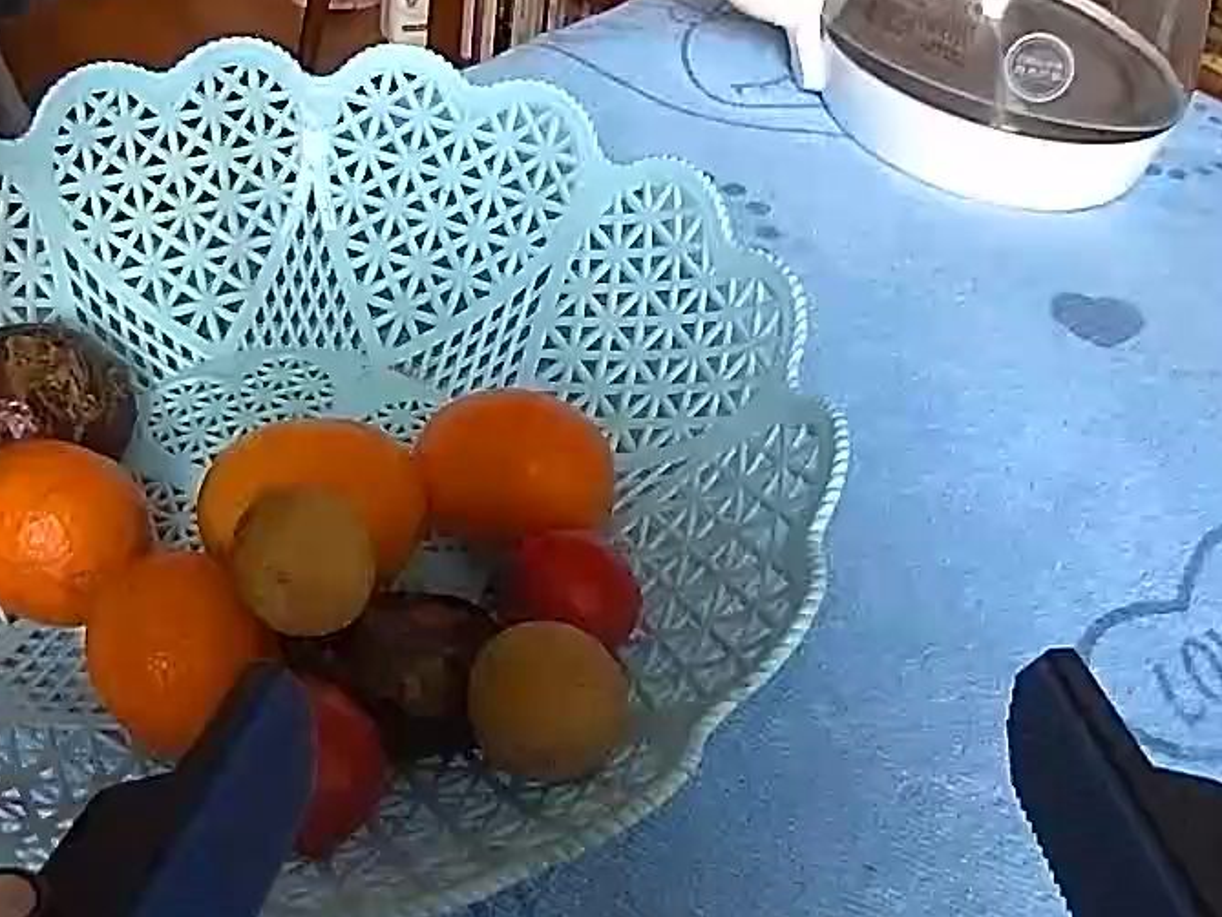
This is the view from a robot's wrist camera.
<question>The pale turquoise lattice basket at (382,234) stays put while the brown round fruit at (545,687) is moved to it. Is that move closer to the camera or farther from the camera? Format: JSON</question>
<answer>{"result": "farther"}</answer>
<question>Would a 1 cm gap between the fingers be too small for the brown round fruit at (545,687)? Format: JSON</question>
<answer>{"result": true}</answer>
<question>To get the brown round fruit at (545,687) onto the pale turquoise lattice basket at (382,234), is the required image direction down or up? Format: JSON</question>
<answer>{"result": "up"}</answer>
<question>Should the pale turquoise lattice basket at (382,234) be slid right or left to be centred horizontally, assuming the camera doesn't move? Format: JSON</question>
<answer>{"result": "right"}</answer>
